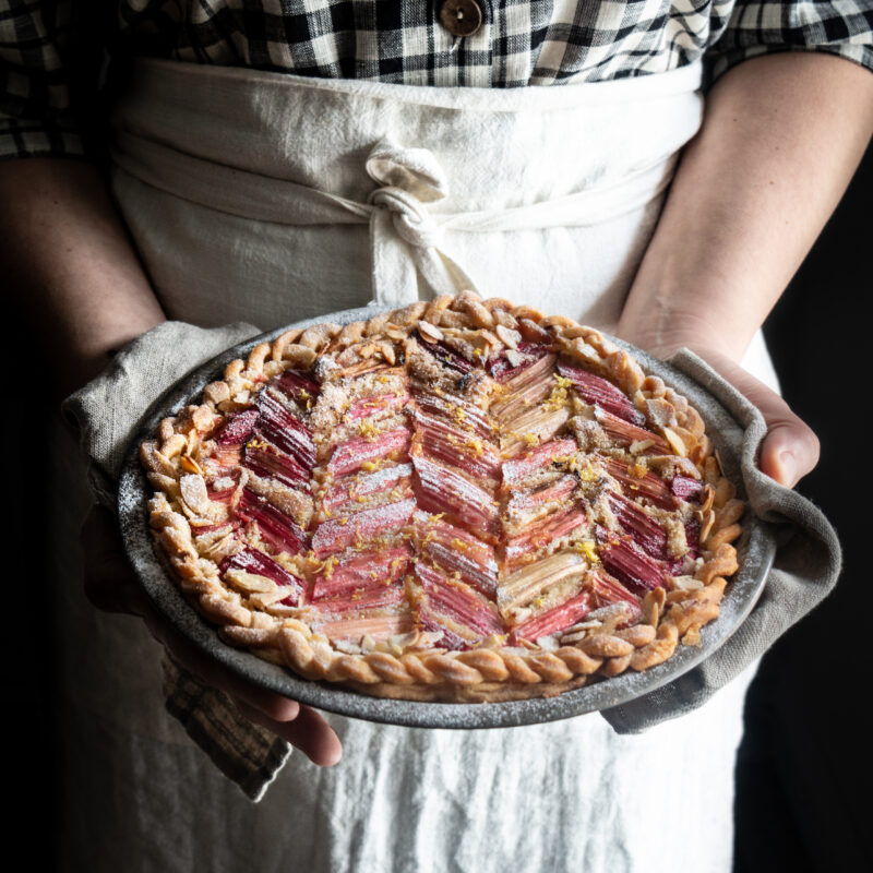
physical length of the metal pie plate (centimeters): 27.8
the rhubarb slice seen at (361, 527) breadth (centimeters): 1.5
the rhubarb slice seen at (361, 527) overall length (centimeters): 5.2
distance from camera to the rhubarb slice seen at (361, 527) (centimeters): 67.6
depth at the metal pie plate (centimeters): 59.9
